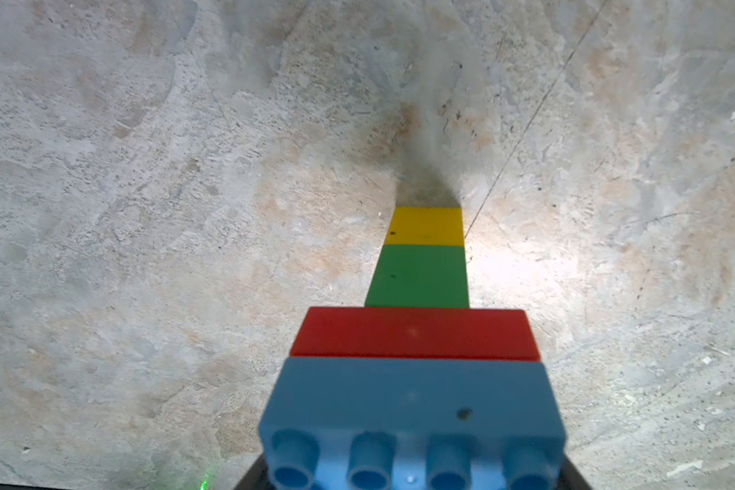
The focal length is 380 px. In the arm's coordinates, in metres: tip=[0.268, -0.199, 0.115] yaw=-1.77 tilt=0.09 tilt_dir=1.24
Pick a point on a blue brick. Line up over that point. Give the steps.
Blue brick: pixel (413, 403)
Where the gripper would land: (412, 465)
Offset right in the image ≈ 0.000 m
Offset up in the image ≈ 0.024 m
Image right, in the arm's axes = (cos(yaw), sin(yaw)) = (cos(-1.77), sin(-1.77)) = (-0.198, -0.980)
Image up, in the arm's axes = (-sin(yaw), cos(yaw)) = (0.980, -0.198)
Move = offset right * image right + offset up * image up = 0.000 * (-0.198, -0.980) + 0.024 * (0.980, -0.198) = (0.024, -0.005) m
New position = tip + move = (0.268, -0.199) + (0.024, -0.005) = (0.292, -0.204) m
Distance to move = sqrt(0.024^2 + (-0.005)^2) = 0.025 m
Lined up before moving (within 0.02 m)? 0.025 >= 0.02, so no
